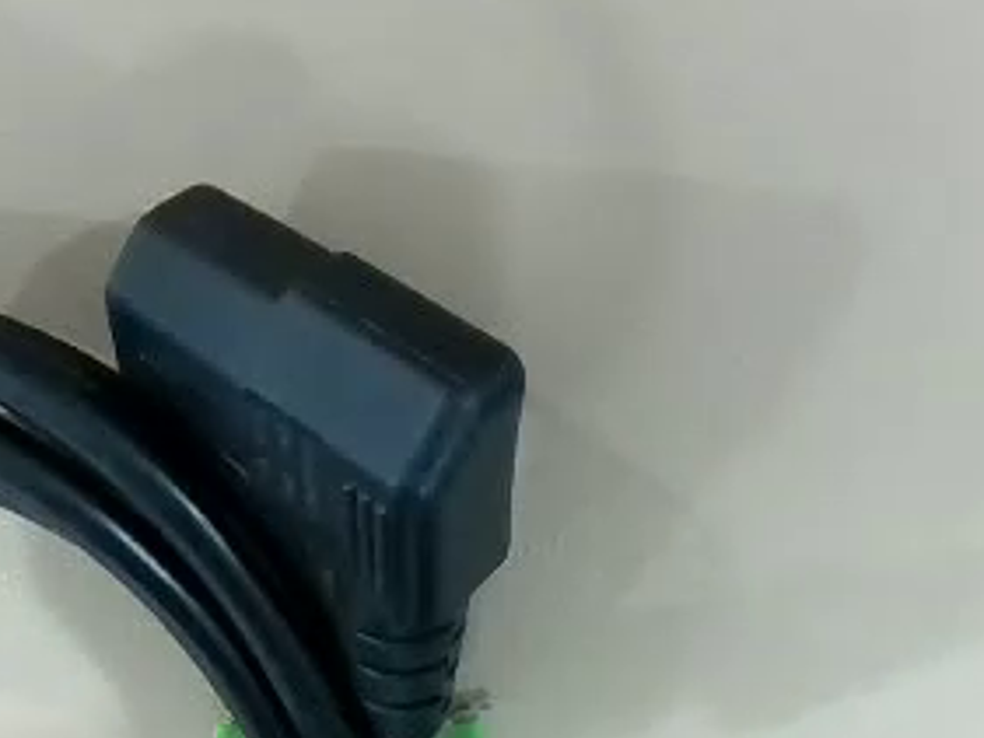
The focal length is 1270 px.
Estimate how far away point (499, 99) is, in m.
0.123
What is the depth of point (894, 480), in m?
0.138
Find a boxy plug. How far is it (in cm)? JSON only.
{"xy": [323, 372], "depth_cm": 10.6}
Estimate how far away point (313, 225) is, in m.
0.129
